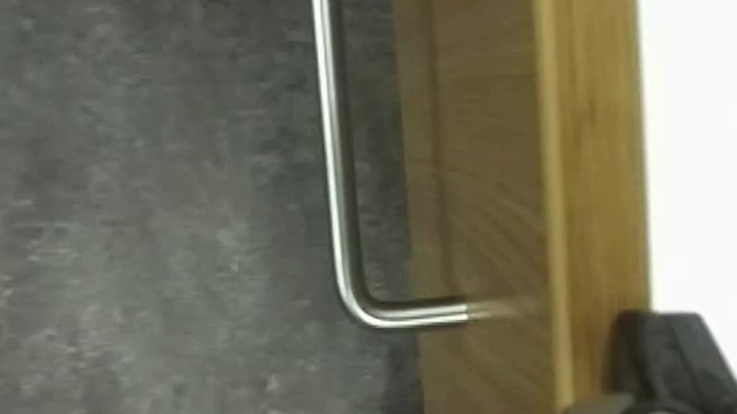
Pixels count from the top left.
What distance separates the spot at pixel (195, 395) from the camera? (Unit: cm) 99.1
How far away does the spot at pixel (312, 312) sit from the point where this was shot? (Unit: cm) 99.5
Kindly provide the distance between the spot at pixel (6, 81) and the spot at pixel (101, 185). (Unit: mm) 125
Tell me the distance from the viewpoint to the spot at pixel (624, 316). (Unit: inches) 6.3
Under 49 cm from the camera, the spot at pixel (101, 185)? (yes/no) No.
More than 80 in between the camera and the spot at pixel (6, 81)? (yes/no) No.
